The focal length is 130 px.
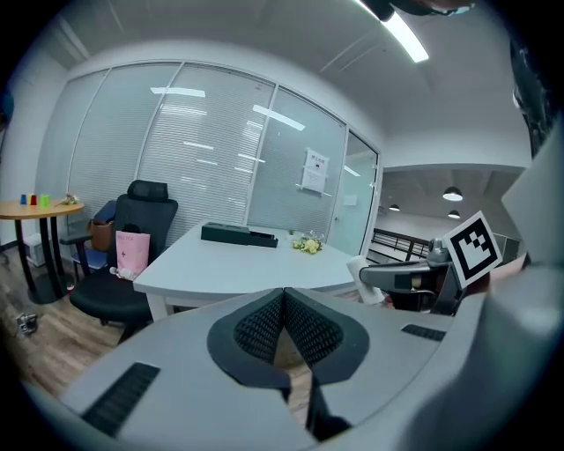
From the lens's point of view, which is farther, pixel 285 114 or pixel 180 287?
pixel 285 114

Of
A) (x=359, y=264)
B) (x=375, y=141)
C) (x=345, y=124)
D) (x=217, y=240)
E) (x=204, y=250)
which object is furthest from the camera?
(x=375, y=141)

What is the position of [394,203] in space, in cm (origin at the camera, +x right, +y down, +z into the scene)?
(287.2, -54.5, 282.3)

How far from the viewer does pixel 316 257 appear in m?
0.706

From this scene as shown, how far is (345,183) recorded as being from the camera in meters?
1.863

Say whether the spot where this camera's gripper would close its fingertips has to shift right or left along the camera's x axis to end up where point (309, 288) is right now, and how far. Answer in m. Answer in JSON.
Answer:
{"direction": "right", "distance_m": 0.077}

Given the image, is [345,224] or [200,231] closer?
[200,231]

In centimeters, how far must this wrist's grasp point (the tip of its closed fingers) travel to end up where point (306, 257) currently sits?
59.5

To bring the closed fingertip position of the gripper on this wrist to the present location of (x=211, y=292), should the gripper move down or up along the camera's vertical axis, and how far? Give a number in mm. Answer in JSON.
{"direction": "down", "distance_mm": 113}

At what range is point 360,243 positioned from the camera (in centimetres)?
225.1

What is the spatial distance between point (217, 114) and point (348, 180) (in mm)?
1916

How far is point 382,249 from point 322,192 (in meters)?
2.506

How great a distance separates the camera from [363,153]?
1.971 m

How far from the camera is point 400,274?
5.31 inches

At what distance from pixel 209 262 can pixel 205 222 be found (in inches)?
29.78

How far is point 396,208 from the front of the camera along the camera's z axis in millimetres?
2707

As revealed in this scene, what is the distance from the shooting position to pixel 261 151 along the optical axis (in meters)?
1.260

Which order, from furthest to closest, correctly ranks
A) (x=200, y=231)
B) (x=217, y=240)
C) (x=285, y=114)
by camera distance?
(x=285, y=114) → (x=200, y=231) → (x=217, y=240)

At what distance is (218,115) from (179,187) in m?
0.790

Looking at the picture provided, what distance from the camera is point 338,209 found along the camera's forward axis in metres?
1.851

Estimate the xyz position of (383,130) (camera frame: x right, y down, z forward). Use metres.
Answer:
(2.147, -1.989, 2.077)

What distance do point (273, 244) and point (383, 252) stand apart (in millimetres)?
3295

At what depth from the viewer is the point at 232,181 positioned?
119.4 centimetres

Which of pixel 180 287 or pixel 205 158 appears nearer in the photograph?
pixel 180 287

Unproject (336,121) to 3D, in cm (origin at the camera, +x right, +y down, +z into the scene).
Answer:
(77.1, -149.0, 156.4)

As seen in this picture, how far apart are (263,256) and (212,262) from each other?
225 mm

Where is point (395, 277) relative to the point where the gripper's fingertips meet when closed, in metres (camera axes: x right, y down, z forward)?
(0.142, 0.017, 0.030)
